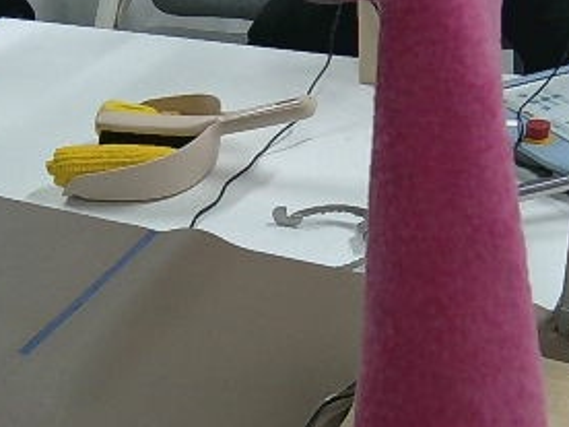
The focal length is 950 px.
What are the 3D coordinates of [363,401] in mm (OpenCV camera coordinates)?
(25, 60, 301)

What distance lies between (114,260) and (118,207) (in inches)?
12.34

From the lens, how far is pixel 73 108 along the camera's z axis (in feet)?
4.577

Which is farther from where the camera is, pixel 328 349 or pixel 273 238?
pixel 273 238

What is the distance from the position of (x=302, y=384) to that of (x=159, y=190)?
0.519 metres

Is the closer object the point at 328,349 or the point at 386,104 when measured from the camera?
the point at 386,104

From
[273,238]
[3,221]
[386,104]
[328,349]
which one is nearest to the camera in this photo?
[386,104]

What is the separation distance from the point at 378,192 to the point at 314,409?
36.0cm

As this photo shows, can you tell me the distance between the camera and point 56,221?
901mm

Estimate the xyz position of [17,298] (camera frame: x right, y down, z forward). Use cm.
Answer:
(-22.4, 7.1, 79.4)

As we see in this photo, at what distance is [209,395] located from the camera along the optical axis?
2.204 ft

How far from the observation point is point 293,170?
1190 millimetres

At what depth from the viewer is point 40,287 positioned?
805mm

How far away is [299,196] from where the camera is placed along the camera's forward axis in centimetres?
112.7

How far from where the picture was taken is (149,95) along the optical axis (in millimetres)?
1415

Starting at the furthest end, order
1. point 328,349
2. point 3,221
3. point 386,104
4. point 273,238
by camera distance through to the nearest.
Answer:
point 273,238, point 3,221, point 328,349, point 386,104

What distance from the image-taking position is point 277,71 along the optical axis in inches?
57.91

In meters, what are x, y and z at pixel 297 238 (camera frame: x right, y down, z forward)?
(0.015, 0.028, 1.050)

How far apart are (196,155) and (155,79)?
0.350m

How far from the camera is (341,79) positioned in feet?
4.673

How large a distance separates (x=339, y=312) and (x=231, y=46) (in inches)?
35.42

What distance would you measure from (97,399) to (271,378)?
125 millimetres
